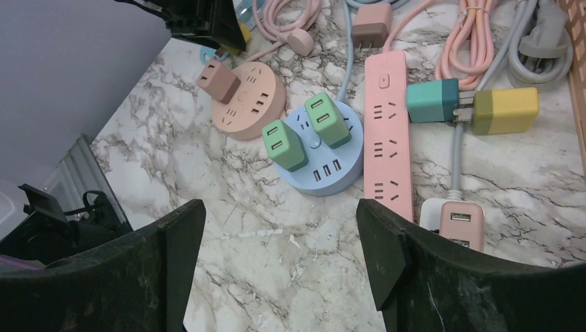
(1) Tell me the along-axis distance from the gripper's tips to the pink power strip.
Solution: 11.1 cm
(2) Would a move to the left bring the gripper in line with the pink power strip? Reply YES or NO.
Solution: NO
